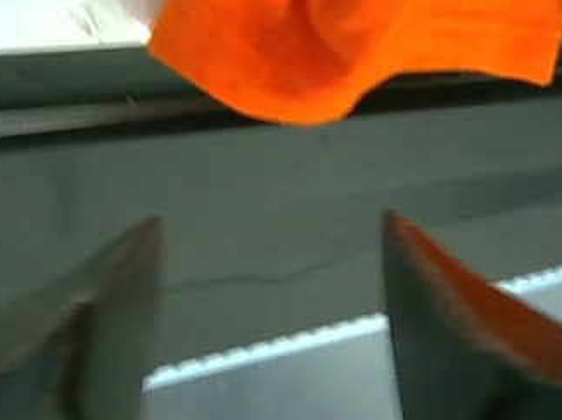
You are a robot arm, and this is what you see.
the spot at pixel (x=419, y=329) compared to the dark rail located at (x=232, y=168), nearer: The spot at pixel (x=419, y=329).
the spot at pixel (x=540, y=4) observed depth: 23.0 cm.
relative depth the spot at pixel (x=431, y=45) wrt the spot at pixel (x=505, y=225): -11.1 cm.
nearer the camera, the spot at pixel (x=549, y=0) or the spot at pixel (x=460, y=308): The spot at pixel (x=460, y=308).
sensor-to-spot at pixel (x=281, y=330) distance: 31.0 cm.
